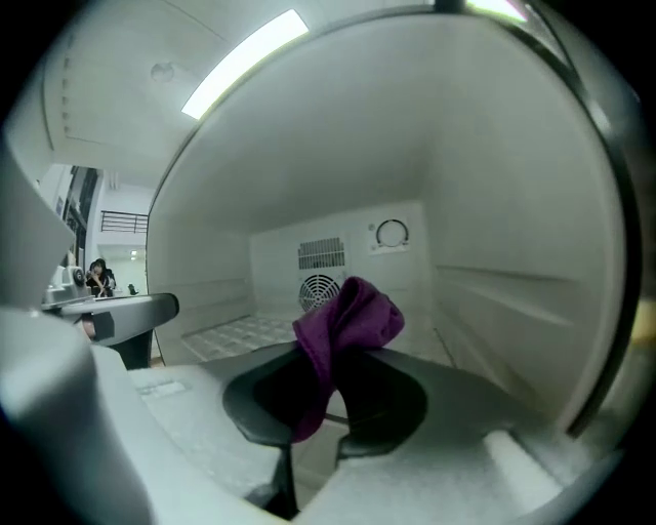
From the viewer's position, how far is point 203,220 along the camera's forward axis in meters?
0.197

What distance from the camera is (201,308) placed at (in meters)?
0.217

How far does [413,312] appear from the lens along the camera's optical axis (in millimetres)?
199

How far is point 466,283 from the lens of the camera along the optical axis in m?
0.092

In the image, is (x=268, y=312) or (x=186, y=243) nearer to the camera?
(x=186, y=243)

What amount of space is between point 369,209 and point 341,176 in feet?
0.292

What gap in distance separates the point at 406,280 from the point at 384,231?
0.077m

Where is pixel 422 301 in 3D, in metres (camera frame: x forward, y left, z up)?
(0.194, -0.130, -0.053)

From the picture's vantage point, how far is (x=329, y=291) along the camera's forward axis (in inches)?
9.63

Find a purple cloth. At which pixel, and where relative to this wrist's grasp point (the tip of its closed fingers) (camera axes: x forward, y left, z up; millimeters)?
(344,327), offset (-18, -16, 15)

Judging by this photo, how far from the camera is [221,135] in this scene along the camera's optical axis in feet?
0.228

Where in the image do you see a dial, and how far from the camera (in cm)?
[390,236], 21.2 cm

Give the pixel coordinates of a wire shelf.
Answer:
[240, 329]

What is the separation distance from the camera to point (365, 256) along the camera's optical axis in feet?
0.748

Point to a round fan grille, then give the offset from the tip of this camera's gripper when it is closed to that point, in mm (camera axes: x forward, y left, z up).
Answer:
(323, 290), offset (142, 4, 9)

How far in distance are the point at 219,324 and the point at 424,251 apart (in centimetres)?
36.4

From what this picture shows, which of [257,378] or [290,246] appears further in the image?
[290,246]

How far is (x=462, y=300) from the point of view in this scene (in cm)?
9.8

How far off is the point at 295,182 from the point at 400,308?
0.210 metres

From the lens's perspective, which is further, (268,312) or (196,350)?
(268,312)

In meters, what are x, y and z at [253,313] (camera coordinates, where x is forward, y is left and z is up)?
(0.318, 0.171, -0.111)
